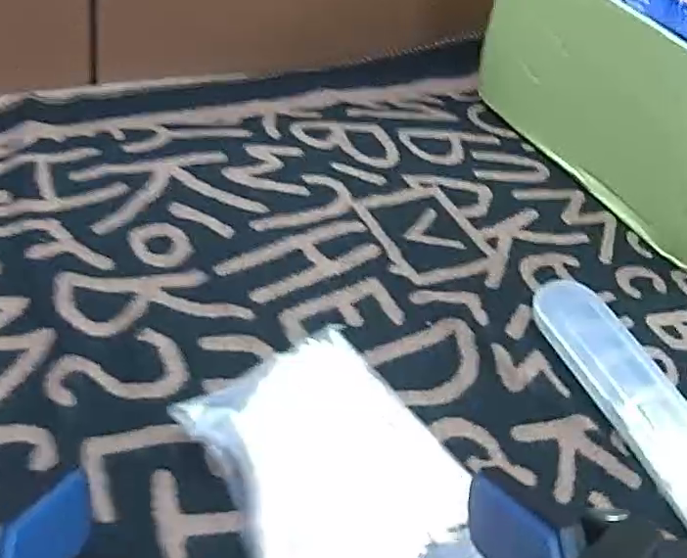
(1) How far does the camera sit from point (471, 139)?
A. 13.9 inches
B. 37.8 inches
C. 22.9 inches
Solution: A
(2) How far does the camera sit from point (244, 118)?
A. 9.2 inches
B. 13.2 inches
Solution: B
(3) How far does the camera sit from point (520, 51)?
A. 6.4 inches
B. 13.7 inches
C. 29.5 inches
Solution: B
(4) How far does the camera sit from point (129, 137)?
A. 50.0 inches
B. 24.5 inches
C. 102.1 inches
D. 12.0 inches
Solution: D
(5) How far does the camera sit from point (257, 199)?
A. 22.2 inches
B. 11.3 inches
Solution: B
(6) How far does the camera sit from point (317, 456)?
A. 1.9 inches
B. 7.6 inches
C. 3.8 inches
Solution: B
